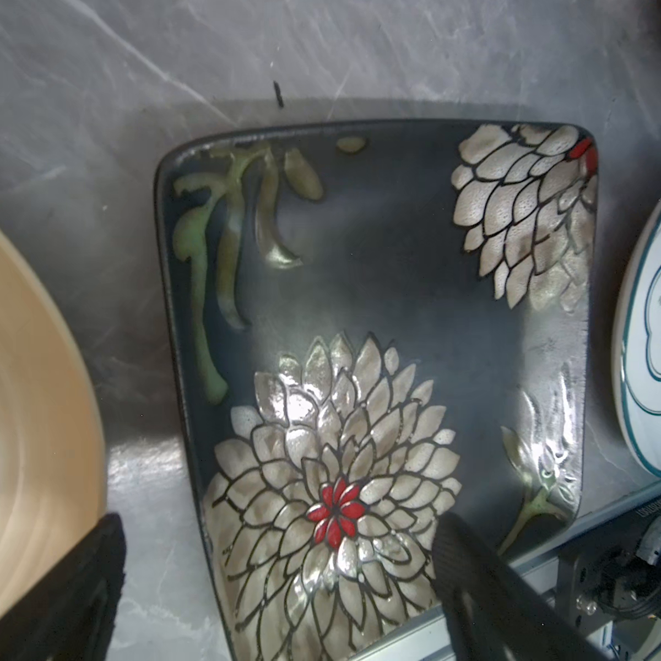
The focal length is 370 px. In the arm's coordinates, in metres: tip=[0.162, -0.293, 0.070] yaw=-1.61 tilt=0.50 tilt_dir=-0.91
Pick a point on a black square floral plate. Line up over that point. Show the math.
Black square floral plate: at (378, 255)
Going straight down, the gripper lands at: (232, 457)
Error right in the image ~ 0.062 m
Error up in the image ~ 0.068 m
Image right, in the arm's axes = (cos(yaw), sin(yaw)) = (cos(-1.61), sin(-1.61)) = (-0.039, -0.999)
Image up, in the arm's axes = (-sin(yaw), cos(yaw)) = (0.999, -0.039)
Move = error right * image right + error up * image up = 0.062 * (-0.039, -0.999) + 0.068 * (0.999, -0.039) = (0.066, -0.065) m
Target = tip + move = (0.162, -0.293) + (0.066, -0.065) = (0.228, -0.358) m
Distance to move = sqrt(0.066**2 + (-0.065)**2) = 0.093 m
Already lined up (within 0.02 m)? 0.093 >= 0.02, so no
